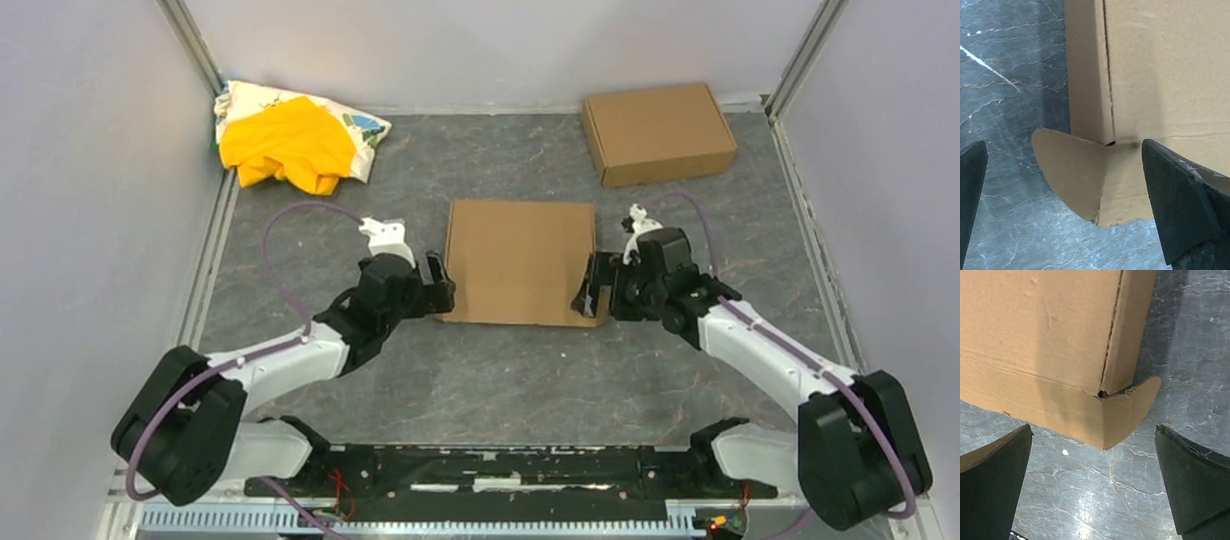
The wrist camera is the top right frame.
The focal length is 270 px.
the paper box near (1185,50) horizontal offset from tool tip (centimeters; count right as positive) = +7.8
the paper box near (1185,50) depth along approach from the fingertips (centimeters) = 5.5
